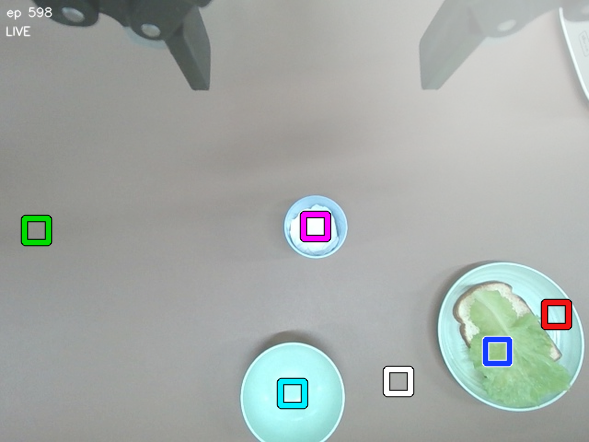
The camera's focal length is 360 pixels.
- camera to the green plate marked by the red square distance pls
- It's 50.9 cm away.
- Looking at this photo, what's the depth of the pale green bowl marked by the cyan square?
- About 49.6 cm.
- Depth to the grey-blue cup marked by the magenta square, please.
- Estimated at 51.9 cm.
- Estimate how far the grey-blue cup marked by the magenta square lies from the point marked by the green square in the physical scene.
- Approximately 43.3 cm.
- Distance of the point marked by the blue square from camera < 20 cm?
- No
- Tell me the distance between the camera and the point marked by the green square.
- Its depth is about 55.0 cm.
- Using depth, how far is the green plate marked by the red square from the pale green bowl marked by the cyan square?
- Just about 39.5 cm.
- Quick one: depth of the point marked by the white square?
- 50.6 cm.
